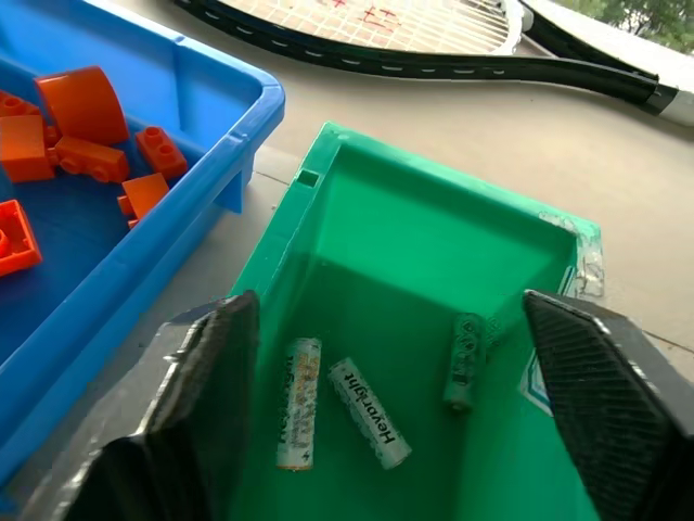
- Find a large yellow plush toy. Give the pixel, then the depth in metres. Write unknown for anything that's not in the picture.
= unknown
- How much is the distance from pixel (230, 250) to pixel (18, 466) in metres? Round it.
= 0.12
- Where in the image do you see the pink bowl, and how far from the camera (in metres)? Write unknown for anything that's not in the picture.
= unknown
